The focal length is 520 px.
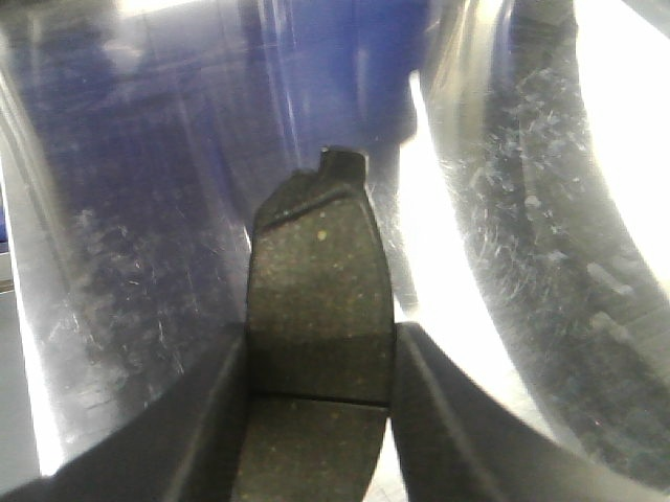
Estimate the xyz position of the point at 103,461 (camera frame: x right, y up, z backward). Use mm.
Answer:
(-28, -30, -67)

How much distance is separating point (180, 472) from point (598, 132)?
0.404 meters

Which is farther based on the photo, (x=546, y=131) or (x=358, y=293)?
(x=546, y=131)

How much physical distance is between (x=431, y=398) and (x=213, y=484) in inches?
1.51

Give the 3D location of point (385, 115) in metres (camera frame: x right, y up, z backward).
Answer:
(0.050, 0.090, -0.407)

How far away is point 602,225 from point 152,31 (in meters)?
0.378

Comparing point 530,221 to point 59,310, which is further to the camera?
point 530,221

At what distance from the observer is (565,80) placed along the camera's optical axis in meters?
0.427

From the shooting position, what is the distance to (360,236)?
0.364 ft

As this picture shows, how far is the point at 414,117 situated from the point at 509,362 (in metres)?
0.206

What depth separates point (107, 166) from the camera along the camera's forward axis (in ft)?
1.173

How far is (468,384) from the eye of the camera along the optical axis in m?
0.090

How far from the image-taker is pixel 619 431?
246 mm

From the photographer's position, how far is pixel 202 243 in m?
0.325

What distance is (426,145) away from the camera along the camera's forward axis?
14.99 inches

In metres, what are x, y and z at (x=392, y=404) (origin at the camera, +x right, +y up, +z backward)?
(0.015, -0.039, -0.115)

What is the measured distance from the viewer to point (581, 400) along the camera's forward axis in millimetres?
256

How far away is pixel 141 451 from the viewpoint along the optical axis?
0.230ft

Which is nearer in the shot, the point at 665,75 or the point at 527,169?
the point at 527,169

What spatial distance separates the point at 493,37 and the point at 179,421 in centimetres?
46.5

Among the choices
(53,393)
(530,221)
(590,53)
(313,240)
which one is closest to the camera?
(313,240)

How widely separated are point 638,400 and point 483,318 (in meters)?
0.081

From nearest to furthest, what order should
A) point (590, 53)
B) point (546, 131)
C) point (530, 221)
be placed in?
point (530, 221) → point (546, 131) → point (590, 53)
